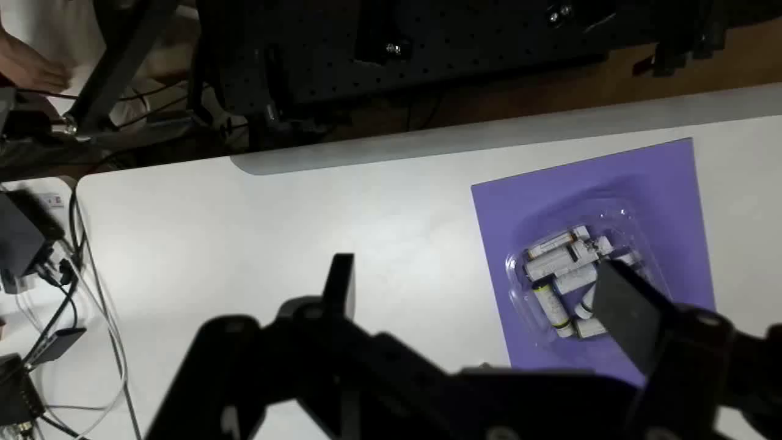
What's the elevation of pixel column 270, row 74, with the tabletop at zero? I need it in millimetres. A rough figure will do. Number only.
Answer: 53
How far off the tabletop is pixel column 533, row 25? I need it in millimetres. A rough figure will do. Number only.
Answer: 41
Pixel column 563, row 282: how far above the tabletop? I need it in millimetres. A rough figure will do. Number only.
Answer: 28
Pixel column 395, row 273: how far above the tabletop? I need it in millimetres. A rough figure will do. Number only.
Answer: 0
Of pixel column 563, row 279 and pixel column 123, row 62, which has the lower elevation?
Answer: pixel column 563, row 279
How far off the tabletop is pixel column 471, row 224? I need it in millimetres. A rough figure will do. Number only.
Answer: 0
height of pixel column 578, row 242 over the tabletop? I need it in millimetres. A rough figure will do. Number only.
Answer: 40
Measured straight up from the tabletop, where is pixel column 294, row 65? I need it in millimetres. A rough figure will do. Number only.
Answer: 46
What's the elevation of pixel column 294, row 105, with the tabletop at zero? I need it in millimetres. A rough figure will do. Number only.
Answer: 40
